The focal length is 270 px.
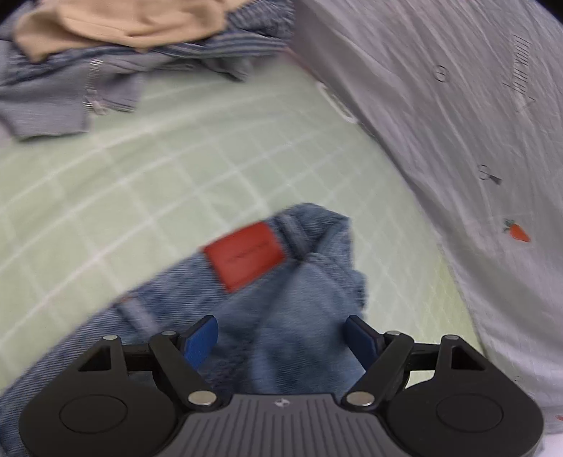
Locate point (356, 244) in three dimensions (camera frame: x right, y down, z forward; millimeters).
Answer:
(84, 17, 290)

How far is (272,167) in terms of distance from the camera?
258mm

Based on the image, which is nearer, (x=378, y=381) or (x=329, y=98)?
(x=378, y=381)

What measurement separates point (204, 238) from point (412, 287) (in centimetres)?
28.7

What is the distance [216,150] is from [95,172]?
4.19 inches

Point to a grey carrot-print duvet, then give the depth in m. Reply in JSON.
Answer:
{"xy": [461, 140], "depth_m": 0.358}

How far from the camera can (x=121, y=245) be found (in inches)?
5.88

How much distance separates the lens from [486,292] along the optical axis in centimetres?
43.8

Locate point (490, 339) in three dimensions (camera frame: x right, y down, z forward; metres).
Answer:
(0.497, 0.247, 0.449)

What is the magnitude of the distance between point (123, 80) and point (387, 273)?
13.88 inches

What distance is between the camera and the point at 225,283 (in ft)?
0.554

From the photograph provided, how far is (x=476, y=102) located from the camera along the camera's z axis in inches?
12.22

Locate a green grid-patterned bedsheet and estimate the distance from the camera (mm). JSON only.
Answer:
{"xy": [181, 168], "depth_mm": 198}

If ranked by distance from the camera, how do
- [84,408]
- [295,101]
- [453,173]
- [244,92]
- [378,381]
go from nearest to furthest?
[84,408] < [378,381] < [244,92] < [295,101] < [453,173]

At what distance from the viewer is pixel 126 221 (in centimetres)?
15.7

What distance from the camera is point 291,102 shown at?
1.083ft

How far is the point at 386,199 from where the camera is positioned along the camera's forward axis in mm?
376

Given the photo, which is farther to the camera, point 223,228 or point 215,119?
point 215,119

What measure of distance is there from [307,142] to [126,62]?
21.9 cm
